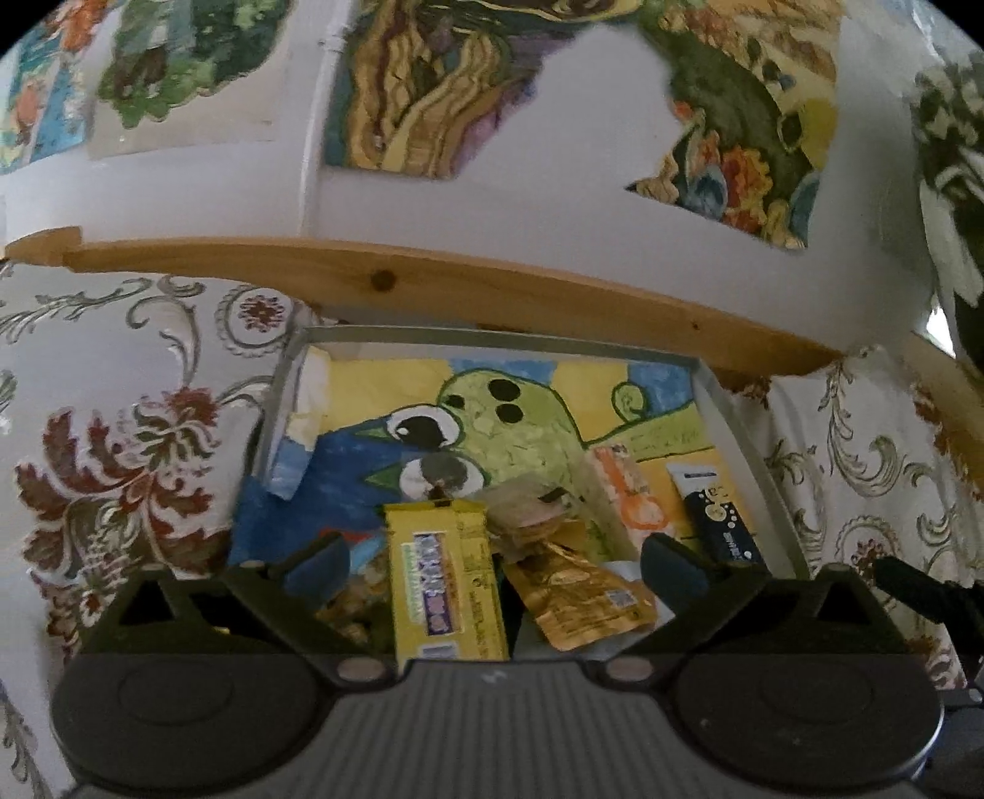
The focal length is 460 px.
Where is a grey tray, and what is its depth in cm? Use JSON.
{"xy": [731, 418], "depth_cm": 34.4}
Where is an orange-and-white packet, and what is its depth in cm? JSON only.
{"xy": [633, 498], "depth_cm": 26.5}
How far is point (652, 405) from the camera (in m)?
0.369
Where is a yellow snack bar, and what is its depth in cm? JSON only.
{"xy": [443, 583], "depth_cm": 19.8}
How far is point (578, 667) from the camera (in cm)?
6.0
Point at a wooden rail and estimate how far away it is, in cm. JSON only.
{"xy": [430, 283], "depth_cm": 35.1}
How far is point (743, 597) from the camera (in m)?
0.078
